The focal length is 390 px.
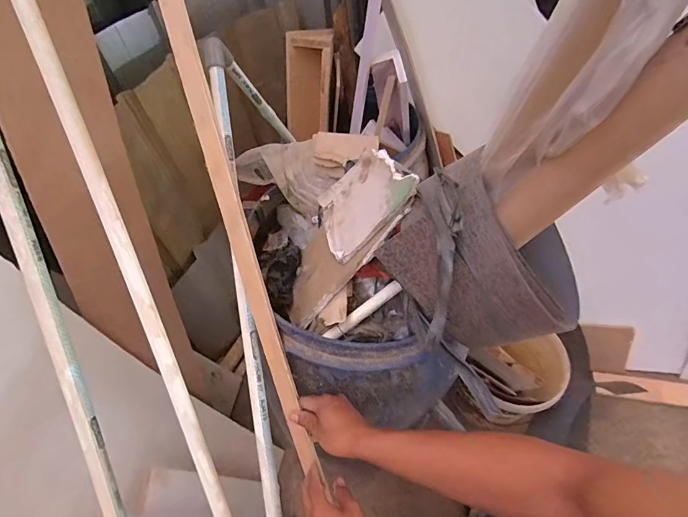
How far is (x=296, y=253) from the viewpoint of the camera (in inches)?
28.24

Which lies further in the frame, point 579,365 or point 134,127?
point 579,365

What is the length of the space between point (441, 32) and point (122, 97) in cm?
88.7

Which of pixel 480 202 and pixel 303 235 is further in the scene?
pixel 303 235

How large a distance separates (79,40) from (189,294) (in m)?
0.770

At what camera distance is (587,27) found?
0.328m

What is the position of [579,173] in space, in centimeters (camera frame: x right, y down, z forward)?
(25.4, -9.2, 42.1)

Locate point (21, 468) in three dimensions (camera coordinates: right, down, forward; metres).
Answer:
(-0.575, 0.374, 0.696)

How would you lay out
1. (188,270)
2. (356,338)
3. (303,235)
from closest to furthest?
1. (356,338)
2. (303,235)
3. (188,270)

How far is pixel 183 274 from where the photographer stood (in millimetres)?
1274

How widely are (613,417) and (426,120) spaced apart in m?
1.182

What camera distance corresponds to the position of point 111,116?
84.3 cm

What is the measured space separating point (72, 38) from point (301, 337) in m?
0.721

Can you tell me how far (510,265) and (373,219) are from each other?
214mm

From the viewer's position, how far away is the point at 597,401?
136.0cm

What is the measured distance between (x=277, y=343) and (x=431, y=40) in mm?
1031

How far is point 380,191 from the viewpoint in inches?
24.61

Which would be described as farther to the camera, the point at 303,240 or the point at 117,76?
the point at 117,76

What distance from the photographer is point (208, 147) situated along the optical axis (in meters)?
0.506

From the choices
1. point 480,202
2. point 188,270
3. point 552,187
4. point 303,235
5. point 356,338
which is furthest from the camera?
point 188,270

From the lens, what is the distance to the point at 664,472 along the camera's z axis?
122.4 centimetres

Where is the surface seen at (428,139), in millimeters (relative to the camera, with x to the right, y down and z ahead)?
(249, -349, 1146)

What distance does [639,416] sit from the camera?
52.20 inches
